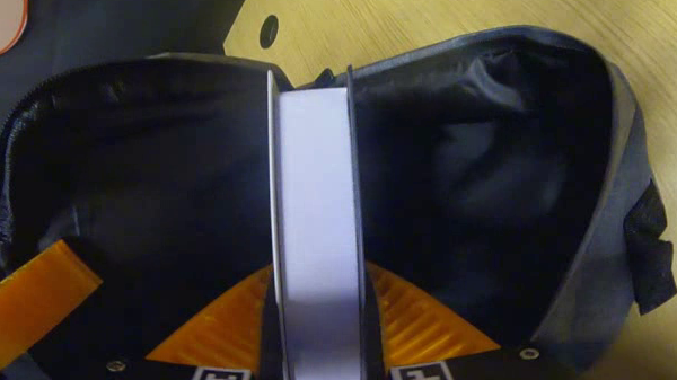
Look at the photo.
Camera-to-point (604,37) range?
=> 0.166 meters
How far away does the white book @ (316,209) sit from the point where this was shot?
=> 0.129 meters
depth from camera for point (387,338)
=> 0.101 meters
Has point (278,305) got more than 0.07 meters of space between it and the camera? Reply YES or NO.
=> YES
